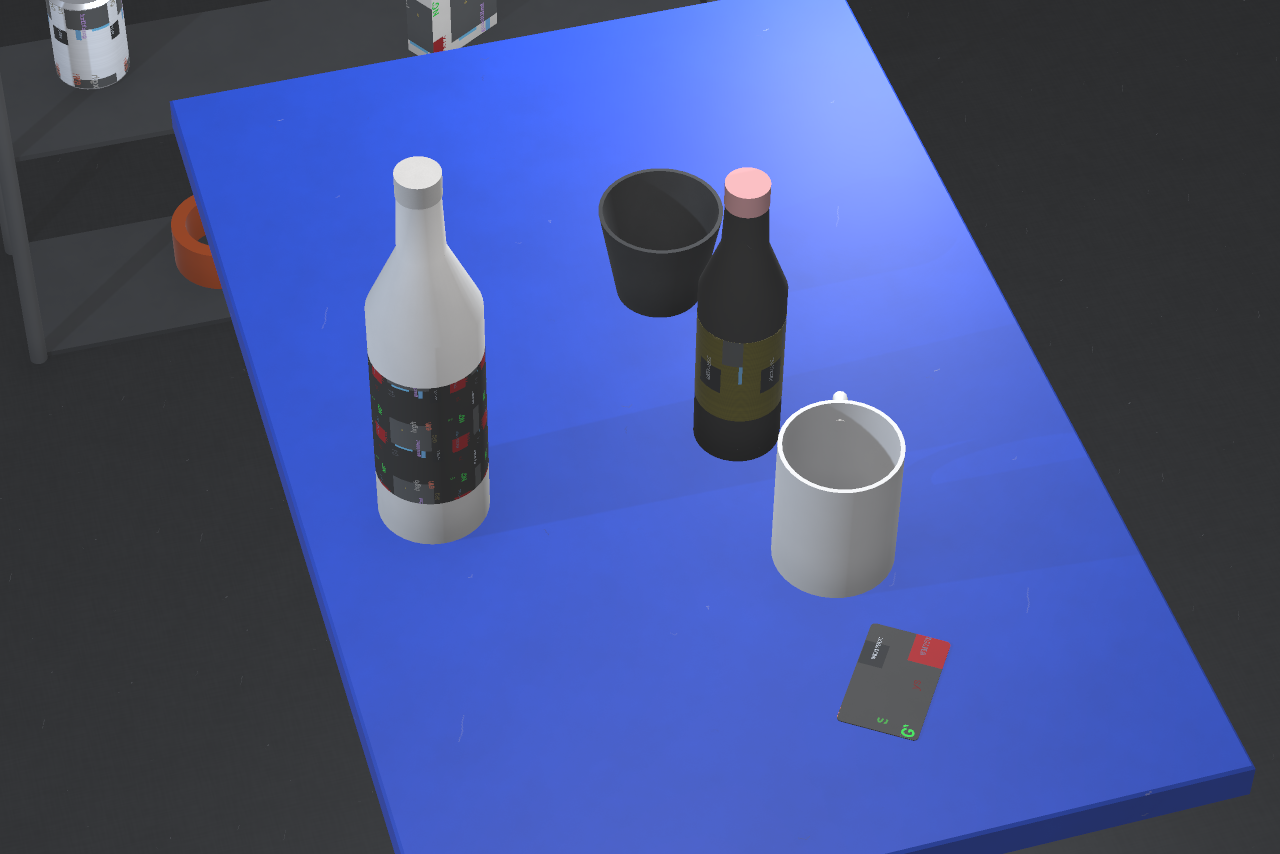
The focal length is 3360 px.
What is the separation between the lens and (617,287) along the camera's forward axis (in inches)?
94.53

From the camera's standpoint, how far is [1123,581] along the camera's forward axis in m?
2.23

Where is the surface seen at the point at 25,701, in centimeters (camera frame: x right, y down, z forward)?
(-58.2, 26.0, 317.8)

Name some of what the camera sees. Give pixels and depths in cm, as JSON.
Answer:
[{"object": "bottle", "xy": [741, 329], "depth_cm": 221.1}]

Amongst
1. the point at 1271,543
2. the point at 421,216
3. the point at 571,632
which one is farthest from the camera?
the point at 1271,543

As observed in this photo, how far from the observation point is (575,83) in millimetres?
2574

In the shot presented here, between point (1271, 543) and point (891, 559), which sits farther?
point (1271, 543)

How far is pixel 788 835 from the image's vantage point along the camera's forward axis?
2.09 metres

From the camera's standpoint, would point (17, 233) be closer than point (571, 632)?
No

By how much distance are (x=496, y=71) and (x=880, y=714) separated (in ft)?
2.24

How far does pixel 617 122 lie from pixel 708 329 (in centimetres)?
36.4

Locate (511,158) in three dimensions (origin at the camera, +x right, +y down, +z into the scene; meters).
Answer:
(-0.096, -0.201, 2.514)

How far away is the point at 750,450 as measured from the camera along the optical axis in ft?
7.54

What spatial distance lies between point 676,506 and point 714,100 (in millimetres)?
419

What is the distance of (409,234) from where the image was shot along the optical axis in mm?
2075

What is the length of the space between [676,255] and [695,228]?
7.4 centimetres

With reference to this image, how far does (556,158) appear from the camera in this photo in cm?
251.5

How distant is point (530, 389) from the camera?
7.707 feet
